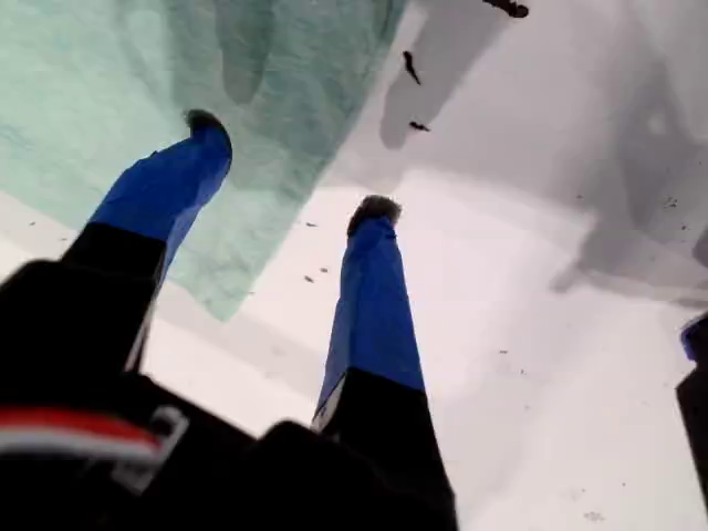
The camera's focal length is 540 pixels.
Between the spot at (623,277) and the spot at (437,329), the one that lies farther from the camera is the spot at (437,329).
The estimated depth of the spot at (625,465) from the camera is 9.7 inches.
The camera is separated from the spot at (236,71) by 6.7 inches.
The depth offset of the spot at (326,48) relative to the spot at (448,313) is -2.4 inches.
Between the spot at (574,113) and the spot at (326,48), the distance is 2.9 inches.
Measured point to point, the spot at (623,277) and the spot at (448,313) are 2.5 inches apart.
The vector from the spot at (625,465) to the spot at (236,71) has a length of 9.1 inches.
